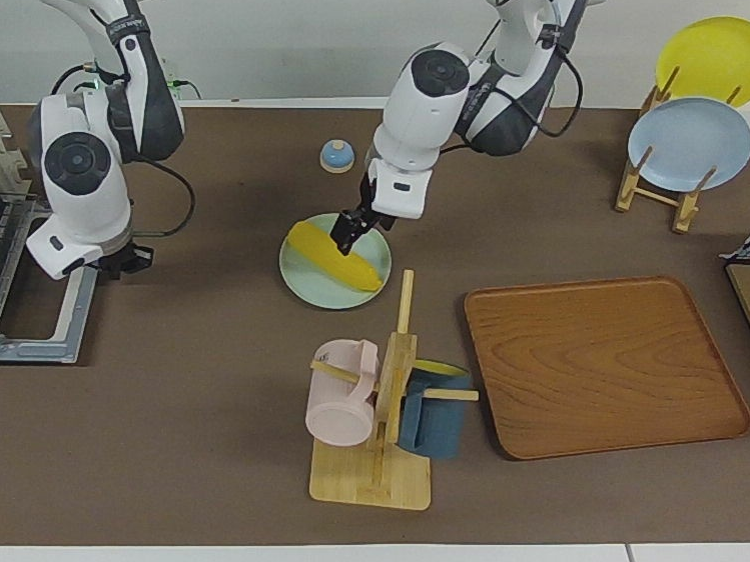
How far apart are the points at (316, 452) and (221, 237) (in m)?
0.397
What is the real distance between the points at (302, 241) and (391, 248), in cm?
15.1
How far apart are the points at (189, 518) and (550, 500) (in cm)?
47.6
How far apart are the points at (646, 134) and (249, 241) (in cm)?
71.8
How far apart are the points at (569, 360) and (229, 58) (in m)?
1.384
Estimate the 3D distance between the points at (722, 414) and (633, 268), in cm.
25.3
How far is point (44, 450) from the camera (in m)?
0.846
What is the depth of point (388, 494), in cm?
81.1
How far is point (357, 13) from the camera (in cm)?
178.8
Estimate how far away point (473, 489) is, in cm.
82.7
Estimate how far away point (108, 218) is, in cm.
71.5
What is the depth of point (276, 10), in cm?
176.6
